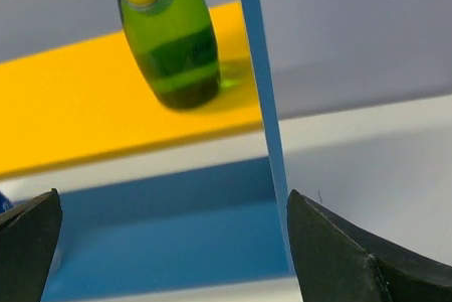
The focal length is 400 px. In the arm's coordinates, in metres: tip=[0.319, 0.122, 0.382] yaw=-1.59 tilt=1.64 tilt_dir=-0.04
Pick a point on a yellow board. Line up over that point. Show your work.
Yellow board: at (73, 105)
Where the gripper would land: below the image
Gap right in the image ≈ -0.141 m
Gap up in the image ≈ 0.218 m
Image right, in the arm's axes = (cos(yaw), sin(yaw)) = (cos(-1.59), sin(-1.59)) = (-0.019, -1.000)
Image up, in the arm's axes = (-sin(yaw), cos(yaw)) = (1.000, -0.019)
Move = gap right × image right + gap up × image up = -0.141 × (-0.019, -1.000) + 0.218 × (1.000, -0.019) = (0.221, 0.137) m
Target = tip + move = (0.319, 0.122) + (0.221, 0.137) = (0.540, 0.259) m
Distance to move = √(0.221² + 0.137²) = 0.260 m
Lined up before moving (within 0.02 m)? 0.260 ≥ 0.02, so no
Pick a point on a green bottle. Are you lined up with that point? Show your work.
Green bottle: at (165, 17)
Where the gripper would land: below the image
Gap right in the image ≈ -0.013 m
Gap up in the image ≈ 0.171 m
Image right, in the arm's axes = (cos(yaw), sin(yaw)) = (cos(-1.59), sin(-1.59)) = (-0.019, -1.000)
Image up, in the arm's axes = (-sin(yaw), cos(yaw)) = (1.000, -0.019)
Move = gap right × image right + gap up × image up = -0.013 × (-0.019, -1.000) + 0.171 × (1.000, -0.019) = (0.171, 0.010) m
Target = tip + move = (0.319, 0.122) + (0.171, 0.010) = (0.490, 0.132) m
Distance to move = √(0.171² + 0.010²) = 0.171 m
Lined up (within 0.02 m)? 0.171 ≥ 0.02, so no
